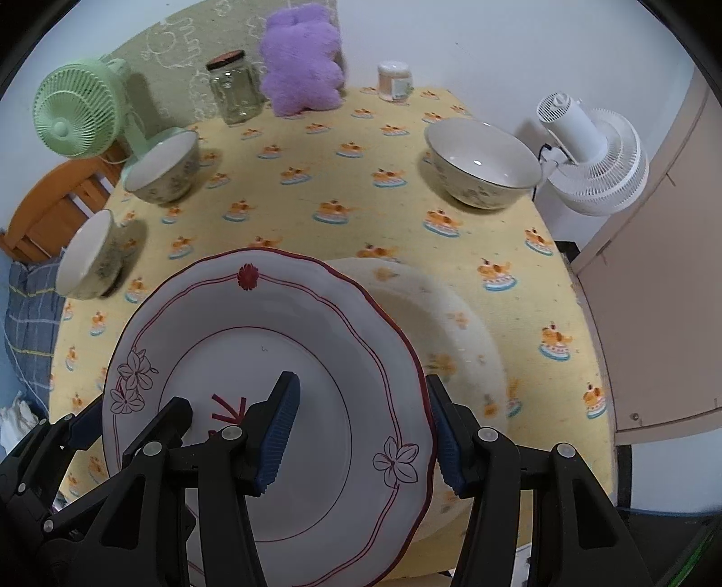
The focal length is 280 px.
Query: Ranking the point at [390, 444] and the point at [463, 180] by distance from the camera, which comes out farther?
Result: point at [463, 180]
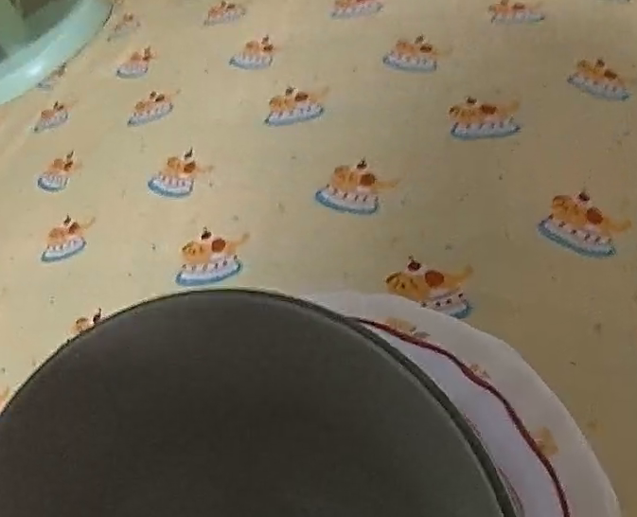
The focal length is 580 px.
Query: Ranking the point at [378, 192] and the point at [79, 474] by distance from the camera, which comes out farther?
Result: point at [378, 192]
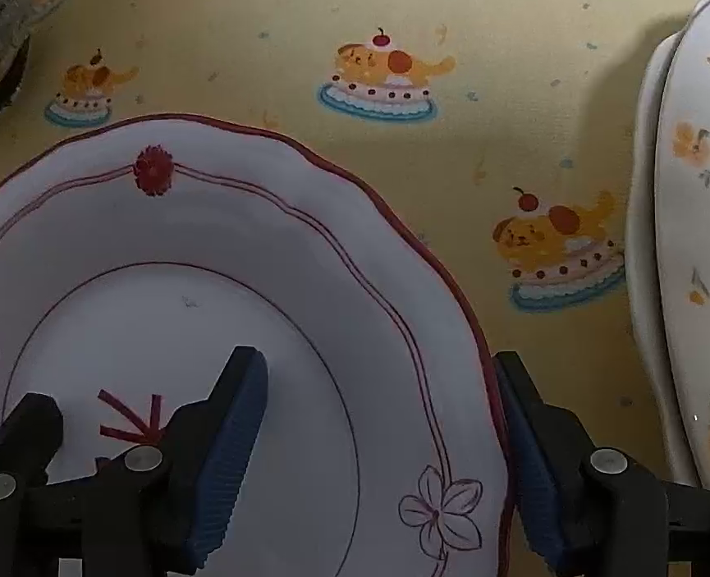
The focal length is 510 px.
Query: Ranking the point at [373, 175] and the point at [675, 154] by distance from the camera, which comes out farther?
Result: point at [373, 175]
